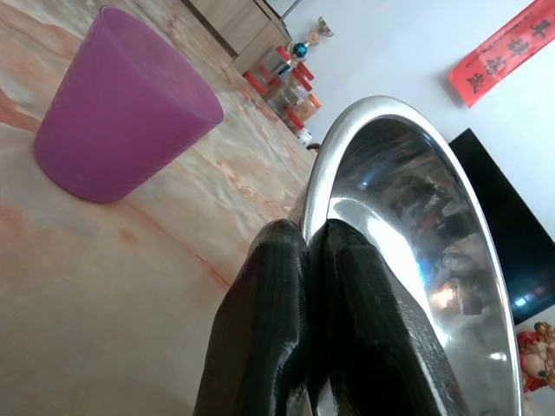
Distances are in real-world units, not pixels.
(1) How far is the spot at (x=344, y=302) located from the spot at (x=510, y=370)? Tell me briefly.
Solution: Around 19.3 cm.
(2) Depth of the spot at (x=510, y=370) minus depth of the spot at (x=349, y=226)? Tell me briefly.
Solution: Roughly 10.8 cm farther from the camera.
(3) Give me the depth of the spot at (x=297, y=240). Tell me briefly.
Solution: Maybe 8.1 cm.
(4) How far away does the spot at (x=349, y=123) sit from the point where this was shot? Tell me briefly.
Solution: About 11.8 cm from the camera.
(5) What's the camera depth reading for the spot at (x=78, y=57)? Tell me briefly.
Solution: Looks like 16.3 cm.
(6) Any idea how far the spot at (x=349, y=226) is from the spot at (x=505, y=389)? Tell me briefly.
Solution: About 17.8 cm apart.
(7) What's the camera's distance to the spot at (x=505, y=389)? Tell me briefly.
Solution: 19.6 cm, roughly.
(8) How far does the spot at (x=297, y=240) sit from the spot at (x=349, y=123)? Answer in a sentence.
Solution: I'd say 5.5 cm.
